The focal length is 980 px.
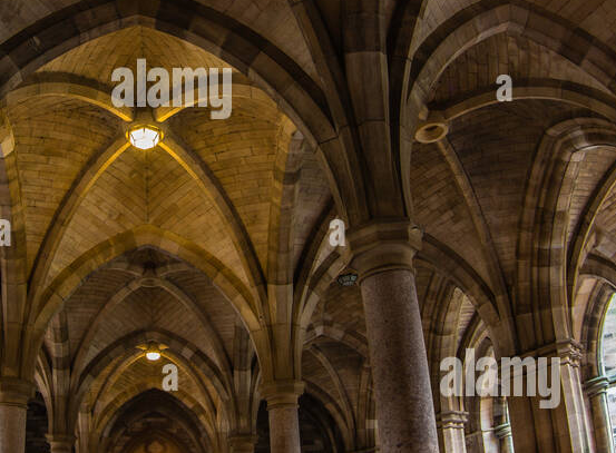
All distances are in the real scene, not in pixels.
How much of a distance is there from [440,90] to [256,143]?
12.4 ft

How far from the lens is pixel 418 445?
11.5 metres

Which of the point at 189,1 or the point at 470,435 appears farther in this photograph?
the point at 470,435

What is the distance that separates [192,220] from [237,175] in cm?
203

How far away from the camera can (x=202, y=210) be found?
2137 cm

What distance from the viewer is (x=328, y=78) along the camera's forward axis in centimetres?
1328

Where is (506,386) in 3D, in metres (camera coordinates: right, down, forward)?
(3.88, 3.16, 20.61)

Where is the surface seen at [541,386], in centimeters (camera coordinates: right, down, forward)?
(446, 307, 2014)

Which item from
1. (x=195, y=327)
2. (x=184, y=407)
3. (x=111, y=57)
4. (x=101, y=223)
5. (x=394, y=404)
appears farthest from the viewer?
(x=184, y=407)

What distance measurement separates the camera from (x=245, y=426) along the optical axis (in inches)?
1112

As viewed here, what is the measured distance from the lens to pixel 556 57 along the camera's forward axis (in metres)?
16.7

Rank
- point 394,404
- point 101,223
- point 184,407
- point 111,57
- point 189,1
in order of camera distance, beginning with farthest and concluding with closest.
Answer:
point 184,407, point 101,223, point 111,57, point 189,1, point 394,404

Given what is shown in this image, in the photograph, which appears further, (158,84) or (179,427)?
(179,427)

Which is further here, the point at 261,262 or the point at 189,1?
the point at 261,262

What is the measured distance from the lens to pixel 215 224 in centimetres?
2130

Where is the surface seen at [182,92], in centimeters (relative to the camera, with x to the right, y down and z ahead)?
(-233, -248, 1791)

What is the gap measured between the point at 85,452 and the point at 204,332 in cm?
728

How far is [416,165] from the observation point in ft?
68.6

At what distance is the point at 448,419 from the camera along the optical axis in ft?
86.0

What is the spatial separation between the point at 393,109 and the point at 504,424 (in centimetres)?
1820

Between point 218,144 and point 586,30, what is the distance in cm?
756

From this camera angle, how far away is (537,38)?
15482mm

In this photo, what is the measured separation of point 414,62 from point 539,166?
708 cm
